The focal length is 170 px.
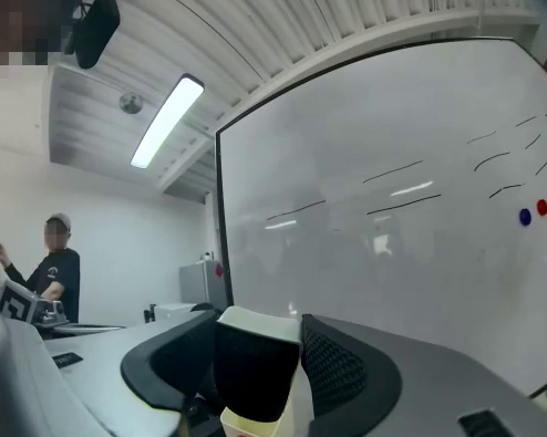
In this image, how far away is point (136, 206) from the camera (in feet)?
6.769

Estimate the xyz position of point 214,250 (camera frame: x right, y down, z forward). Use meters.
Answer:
(-1.056, 0.571, 2.839)

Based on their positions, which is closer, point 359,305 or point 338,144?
point 359,305

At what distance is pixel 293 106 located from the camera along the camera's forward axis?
0.403 meters

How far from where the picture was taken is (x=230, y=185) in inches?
17.39

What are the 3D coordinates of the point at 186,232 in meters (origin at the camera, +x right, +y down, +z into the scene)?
(-1.497, 0.239, 2.661)

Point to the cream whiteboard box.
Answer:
(265, 435)

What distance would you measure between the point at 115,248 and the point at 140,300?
30.71 inches

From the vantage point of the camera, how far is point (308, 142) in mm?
359

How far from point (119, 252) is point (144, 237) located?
43.5 cm

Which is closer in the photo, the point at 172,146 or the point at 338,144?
the point at 338,144

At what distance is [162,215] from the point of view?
2.382 metres

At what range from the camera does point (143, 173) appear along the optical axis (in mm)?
2199

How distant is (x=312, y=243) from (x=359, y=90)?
378 mm

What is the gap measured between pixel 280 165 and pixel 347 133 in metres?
0.160

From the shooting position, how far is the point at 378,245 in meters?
0.256

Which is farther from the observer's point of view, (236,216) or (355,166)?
(236,216)

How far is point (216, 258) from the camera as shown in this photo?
2.788 m

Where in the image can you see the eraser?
(255,372)
